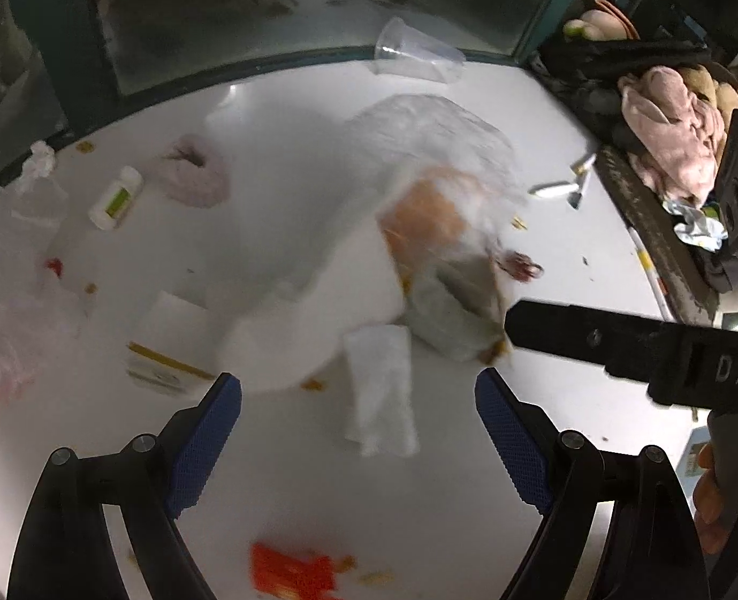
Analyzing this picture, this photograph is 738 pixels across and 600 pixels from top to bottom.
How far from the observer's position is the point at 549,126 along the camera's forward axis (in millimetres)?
476

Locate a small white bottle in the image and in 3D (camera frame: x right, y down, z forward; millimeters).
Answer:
(117, 198), at (-231, -92, 228)

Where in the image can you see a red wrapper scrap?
(295, 576)

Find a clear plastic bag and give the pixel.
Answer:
[435,169]

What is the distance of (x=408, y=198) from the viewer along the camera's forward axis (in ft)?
0.686

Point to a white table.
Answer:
(468, 528)

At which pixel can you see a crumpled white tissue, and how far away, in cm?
(381, 388), 23.7 cm

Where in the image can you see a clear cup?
(419, 53)

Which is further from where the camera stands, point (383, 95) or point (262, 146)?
point (383, 95)

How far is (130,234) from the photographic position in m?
0.244

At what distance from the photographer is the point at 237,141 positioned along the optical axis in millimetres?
306

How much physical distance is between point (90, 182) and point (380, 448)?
0.396 meters

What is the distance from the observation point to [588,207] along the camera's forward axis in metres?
0.405

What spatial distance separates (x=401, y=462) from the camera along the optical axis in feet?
0.749

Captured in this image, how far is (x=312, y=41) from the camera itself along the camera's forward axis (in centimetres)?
36.9

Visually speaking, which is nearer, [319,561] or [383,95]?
[319,561]

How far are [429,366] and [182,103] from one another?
416 millimetres

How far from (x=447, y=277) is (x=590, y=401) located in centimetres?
22.4

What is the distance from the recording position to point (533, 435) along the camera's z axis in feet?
0.254

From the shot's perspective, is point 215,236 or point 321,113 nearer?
point 215,236

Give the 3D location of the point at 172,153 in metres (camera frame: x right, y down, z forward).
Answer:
(-0.178, -0.132, 0.239)

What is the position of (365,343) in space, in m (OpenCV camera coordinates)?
(-0.003, 0.031, 0.236)

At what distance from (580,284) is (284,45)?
507 mm
